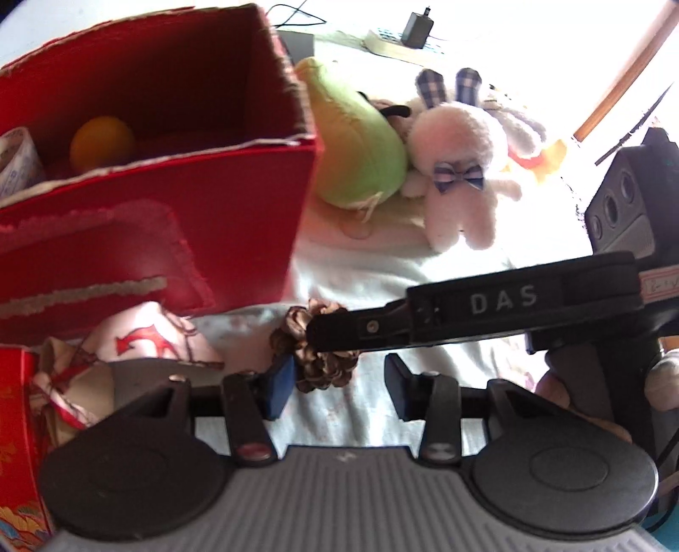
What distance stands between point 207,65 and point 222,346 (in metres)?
0.219

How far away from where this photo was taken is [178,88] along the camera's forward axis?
0.652 feet

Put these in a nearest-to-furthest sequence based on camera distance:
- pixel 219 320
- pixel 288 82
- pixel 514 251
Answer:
pixel 288 82 → pixel 219 320 → pixel 514 251

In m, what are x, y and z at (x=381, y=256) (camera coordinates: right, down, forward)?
(0.024, -0.020, 0.246)

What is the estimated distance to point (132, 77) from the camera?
0.551ft

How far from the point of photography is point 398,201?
0.907 ft

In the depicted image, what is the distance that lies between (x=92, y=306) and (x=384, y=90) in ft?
1.393

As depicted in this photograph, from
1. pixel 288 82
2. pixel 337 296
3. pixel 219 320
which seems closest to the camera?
pixel 288 82

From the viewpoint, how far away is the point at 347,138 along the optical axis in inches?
7.88

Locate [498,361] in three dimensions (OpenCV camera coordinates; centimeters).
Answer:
(12.0, 6.5, 23.3)

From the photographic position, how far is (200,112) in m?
0.230

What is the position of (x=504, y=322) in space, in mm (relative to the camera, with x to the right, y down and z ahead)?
(46, 12, 87)

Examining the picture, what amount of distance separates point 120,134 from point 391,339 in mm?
243

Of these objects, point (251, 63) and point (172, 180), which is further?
point (251, 63)

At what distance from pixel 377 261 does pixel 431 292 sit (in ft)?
0.478

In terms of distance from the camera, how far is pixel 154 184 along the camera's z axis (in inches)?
3.19

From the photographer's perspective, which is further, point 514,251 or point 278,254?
point 514,251

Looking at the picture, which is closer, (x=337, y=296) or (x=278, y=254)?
(x=278, y=254)

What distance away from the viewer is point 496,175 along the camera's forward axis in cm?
22.2

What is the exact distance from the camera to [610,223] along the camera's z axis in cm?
12.7

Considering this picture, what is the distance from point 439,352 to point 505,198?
0.439ft

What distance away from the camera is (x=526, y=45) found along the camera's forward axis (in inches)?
24.55

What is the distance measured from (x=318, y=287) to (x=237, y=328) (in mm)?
63
